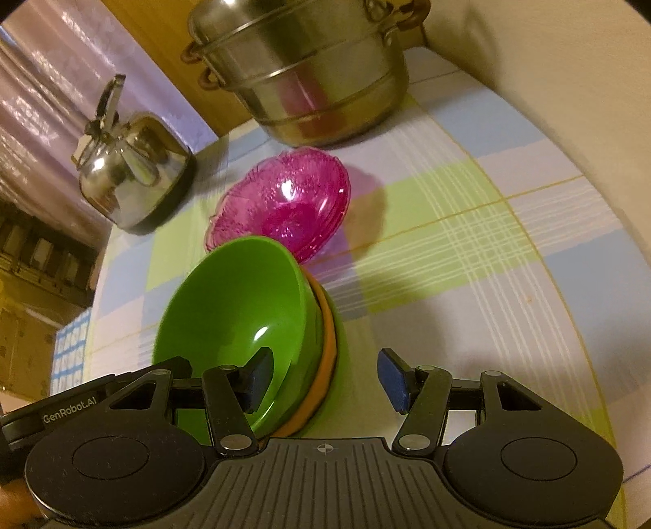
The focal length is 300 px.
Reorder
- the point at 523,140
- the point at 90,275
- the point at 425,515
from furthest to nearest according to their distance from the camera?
the point at 90,275, the point at 523,140, the point at 425,515

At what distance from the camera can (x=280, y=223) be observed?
0.374m

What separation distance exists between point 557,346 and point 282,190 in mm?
353

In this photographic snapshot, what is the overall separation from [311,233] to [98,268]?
2134 mm

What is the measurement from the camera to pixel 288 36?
25.2 cm

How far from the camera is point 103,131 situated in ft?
1.212

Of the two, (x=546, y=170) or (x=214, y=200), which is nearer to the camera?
(x=546, y=170)

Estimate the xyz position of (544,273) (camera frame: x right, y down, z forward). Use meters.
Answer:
(0.198, -0.006, 0.222)

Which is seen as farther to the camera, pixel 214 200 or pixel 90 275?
pixel 90 275

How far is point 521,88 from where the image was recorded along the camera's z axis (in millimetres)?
284

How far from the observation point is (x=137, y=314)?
1.428 feet

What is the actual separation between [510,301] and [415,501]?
0.781ft

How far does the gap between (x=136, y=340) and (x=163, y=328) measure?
26.3 centimetres

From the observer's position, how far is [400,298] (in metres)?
0.273

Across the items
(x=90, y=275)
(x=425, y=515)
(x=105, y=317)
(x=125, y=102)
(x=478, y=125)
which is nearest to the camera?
(x=425, y=515)

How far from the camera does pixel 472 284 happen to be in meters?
0.250

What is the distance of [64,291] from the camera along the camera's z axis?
157.0 centimetres

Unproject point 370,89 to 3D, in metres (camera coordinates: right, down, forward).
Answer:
(0.058, -0.241, 0.327)

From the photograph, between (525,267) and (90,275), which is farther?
(90,275)

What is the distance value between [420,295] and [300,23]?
12.24 inches

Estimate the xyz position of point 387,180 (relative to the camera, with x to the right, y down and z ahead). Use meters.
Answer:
(0.075, -0.118, 0.343)

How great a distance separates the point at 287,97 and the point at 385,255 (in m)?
0.230

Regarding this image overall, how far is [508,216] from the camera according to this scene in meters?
0.260
